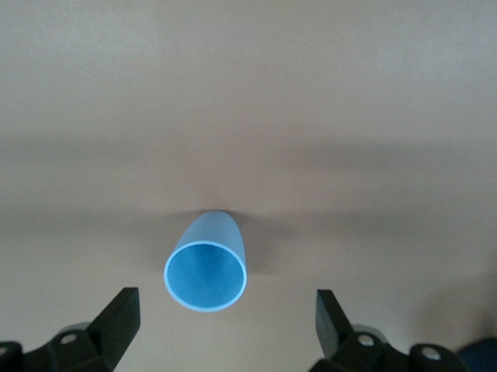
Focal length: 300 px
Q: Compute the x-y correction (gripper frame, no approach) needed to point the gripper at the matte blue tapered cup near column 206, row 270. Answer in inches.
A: left by 1.5 inches, then down by 2.1 inches
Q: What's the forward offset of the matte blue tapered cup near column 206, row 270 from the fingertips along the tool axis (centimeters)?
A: 16.9 centimeters
